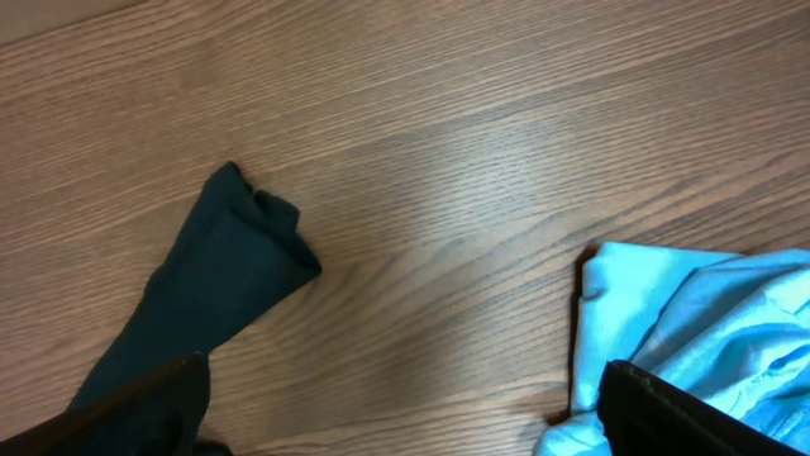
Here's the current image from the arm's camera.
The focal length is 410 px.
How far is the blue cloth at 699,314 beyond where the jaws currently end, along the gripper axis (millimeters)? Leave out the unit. 166
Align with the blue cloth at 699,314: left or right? right
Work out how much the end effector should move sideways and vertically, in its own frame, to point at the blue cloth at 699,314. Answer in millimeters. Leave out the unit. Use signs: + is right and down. 211, 112
